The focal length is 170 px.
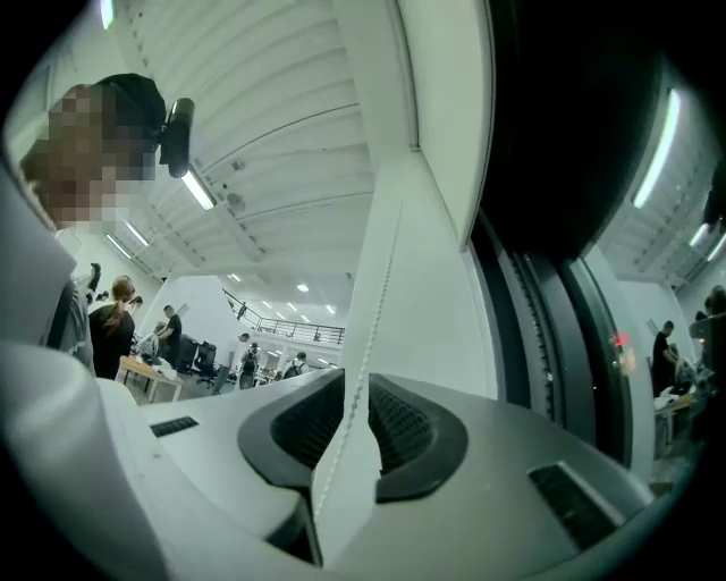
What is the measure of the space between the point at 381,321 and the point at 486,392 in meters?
0.194

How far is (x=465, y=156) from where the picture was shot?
21.4 centimetres

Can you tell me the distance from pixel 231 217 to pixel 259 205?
0.490 m

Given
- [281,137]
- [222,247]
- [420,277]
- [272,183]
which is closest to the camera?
[420,277]

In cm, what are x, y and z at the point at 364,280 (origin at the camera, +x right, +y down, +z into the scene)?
(1.2, -1.7, 33.9)

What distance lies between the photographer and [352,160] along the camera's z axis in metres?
1.148

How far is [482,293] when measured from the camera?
0.260m

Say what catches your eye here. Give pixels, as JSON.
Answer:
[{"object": "chain", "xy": [377, 318]}]

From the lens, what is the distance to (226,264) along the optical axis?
2382 millimetres

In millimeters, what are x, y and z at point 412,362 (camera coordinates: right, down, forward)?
(80, 109, 236)

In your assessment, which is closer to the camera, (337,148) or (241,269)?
(337,148)

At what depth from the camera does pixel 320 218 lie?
1.671m

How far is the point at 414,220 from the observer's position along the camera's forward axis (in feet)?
1.363

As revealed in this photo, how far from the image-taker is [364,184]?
1310 millimetres

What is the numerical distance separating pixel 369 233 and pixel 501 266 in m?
0.300

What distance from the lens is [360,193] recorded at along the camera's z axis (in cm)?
138.8

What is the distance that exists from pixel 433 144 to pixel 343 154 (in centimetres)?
97.2

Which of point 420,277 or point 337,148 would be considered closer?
point 420,277
